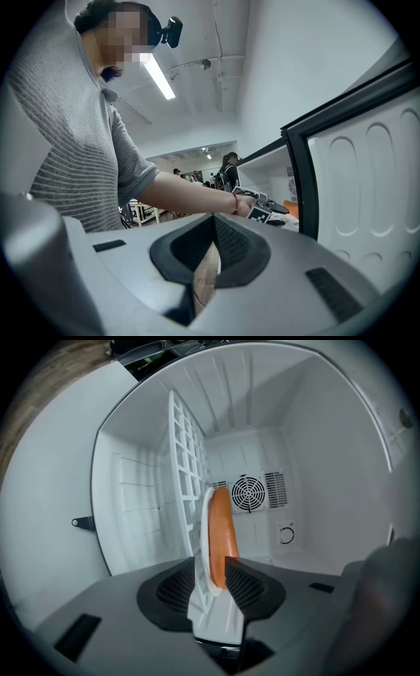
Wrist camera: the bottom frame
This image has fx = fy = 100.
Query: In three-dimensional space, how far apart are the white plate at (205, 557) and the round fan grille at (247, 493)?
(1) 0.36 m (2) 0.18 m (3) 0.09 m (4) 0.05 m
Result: 2
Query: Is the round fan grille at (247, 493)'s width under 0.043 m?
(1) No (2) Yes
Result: 1
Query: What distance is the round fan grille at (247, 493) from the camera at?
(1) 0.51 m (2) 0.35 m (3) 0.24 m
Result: 3
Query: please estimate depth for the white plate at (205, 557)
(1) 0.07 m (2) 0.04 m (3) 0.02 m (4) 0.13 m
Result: 4
